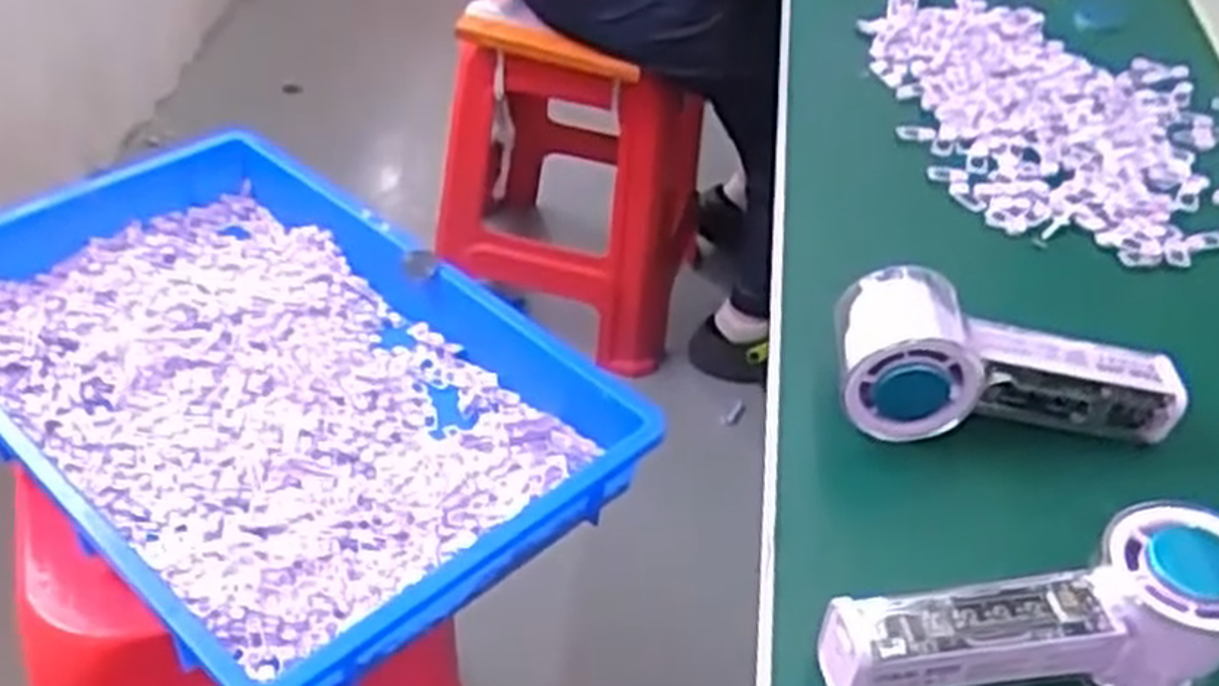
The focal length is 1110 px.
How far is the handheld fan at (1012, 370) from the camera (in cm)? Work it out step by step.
Endpoints: (840, 381), (1186, 385)
Physical span ≈ 16.1 cm
Span in the image = √((1186 - 840)² + (385 - 381)²) = 346 px
Distance from the camera = focal length × physical span / span in the image = 1110 × 16.1 / 346 = 51.7 cm
